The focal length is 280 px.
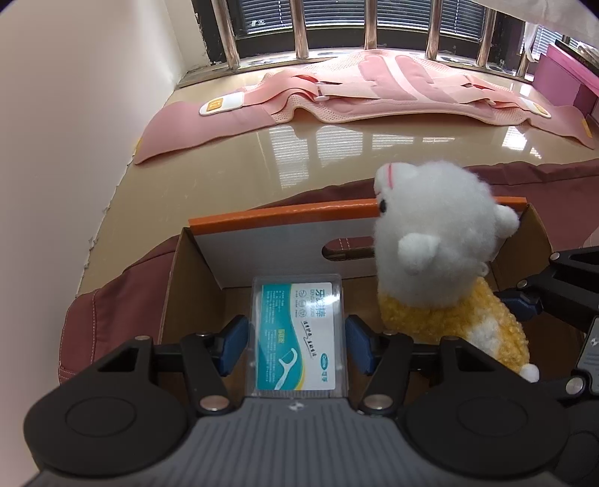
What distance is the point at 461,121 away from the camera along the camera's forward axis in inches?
11.94

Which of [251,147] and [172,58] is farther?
[172,58]

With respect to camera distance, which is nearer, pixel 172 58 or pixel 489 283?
pixel 489 283

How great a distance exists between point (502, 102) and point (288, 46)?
1.414 ft

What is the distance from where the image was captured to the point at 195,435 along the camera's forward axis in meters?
0.047

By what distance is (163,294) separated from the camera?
19.9 cm

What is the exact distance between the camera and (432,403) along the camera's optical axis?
54 millimetres

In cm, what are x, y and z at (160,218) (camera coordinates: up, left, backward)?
(3.5, 14.3, -26.7)

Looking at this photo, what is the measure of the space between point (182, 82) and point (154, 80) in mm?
87

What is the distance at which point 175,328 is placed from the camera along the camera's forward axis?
132 millimetres

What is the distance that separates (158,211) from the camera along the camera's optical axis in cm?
27.4

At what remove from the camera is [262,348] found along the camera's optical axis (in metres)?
0.154

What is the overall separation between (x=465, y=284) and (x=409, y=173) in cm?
5.2

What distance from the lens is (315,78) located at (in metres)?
0.368

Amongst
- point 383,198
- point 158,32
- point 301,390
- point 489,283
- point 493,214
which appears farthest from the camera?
point 158,32

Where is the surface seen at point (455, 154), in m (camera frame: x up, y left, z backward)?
(0.113, -0.180, -0.270)

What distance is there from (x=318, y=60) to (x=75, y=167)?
436 millimetres

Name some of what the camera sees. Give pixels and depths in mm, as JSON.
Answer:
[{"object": "cardboard box", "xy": [285, 219], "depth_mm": 152}, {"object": "floss pick box", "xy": [298, 335], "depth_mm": 156}, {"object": "maroon cloth", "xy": [112, 300], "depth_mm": 197}]
